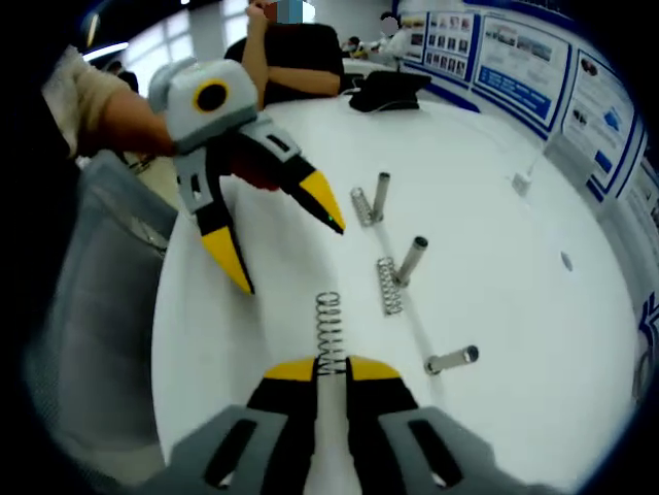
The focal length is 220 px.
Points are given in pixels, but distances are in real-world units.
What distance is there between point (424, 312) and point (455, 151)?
36.1cm

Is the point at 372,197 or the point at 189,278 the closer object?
the point at 189,278

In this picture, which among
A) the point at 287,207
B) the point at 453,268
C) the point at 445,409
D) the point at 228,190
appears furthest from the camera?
the point at 228,190

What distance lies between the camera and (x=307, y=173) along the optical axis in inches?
5.87

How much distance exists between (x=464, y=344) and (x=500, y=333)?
0.05m

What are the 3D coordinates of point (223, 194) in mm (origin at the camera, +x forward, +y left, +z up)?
(264, 150, 83)

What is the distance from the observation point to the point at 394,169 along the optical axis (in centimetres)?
29.7

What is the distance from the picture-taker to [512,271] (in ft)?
0.65

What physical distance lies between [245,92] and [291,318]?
0.608ft

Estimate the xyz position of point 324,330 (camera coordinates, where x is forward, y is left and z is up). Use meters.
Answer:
(0.163, 0.006, -0.059)

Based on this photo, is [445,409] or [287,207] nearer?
[445,409]

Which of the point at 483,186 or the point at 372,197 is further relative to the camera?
the point at 483,186

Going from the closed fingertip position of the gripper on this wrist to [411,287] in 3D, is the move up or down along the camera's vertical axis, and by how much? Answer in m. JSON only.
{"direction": "up", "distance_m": 0.032}

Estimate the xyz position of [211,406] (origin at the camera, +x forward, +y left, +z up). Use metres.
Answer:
(0.123, 0.098, -0.123)

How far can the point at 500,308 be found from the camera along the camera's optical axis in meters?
0.17

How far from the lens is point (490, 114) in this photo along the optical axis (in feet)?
5.04

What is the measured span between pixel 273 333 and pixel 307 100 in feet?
2.07

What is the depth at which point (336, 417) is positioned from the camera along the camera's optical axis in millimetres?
127

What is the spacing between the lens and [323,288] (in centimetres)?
18.8

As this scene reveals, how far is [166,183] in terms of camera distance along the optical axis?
161.1 centimetres

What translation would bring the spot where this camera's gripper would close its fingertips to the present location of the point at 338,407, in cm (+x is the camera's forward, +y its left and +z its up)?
(0.6, 0.0, -5.1)

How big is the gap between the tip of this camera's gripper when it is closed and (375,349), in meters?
0.04

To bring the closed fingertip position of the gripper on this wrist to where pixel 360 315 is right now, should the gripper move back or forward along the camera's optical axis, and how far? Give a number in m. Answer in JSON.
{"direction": "forward", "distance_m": 0.049}

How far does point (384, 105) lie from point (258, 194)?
42.4cm

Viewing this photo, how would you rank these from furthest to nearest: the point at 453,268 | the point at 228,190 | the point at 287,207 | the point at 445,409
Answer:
the point at 228,190, the point at 287,207, the point at 453,268, the point at 445,409

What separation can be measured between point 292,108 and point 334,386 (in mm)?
599

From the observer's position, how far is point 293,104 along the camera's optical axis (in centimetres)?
50.0
